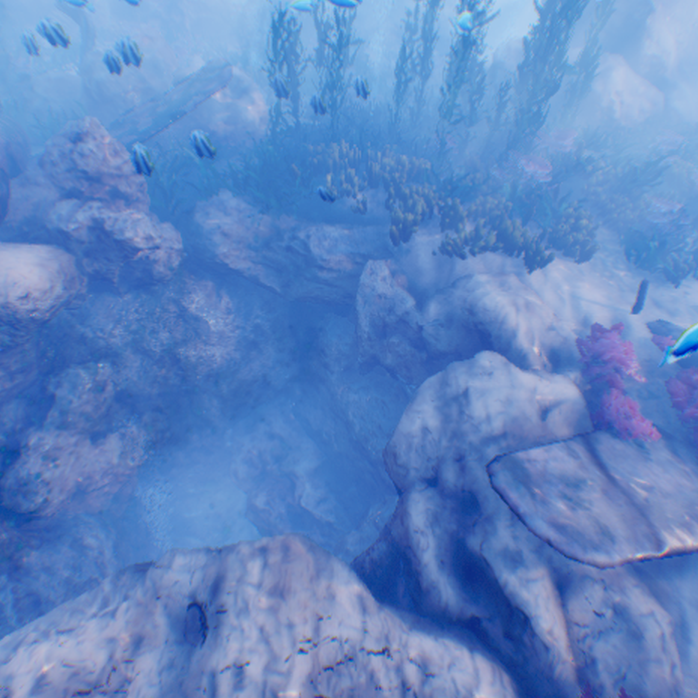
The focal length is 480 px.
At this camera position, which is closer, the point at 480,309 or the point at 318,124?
the point at 480,309

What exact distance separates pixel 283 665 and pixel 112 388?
7.04m

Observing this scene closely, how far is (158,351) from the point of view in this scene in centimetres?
1156

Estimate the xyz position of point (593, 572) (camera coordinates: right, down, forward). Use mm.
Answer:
(3319, 2999, 6651)

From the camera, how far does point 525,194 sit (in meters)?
12.6

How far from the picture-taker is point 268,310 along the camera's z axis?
42.3ft

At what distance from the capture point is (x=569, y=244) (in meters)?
12.1

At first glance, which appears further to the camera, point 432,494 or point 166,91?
point 166,91

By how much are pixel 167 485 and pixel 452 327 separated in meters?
10.3

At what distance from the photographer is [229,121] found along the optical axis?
14.7m

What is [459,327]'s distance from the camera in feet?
33.7

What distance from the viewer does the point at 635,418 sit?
809 centimetres

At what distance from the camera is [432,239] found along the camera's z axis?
11.3 meters

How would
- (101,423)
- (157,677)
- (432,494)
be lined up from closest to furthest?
(157,677)
(432,494)
(101,423)

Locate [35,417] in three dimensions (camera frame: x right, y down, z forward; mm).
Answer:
(-6336, 1348, 10010)

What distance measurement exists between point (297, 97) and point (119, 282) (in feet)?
26.2

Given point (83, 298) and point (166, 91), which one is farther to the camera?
point (166, 91)

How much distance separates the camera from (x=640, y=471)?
23.6 ft

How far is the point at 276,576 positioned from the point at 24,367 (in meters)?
6.99

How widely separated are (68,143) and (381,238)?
7101mm

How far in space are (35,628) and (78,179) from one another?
324 inches

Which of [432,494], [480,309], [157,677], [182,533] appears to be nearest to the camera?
[157,677]

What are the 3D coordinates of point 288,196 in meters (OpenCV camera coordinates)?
(-1.59, -4.05, 12.47)
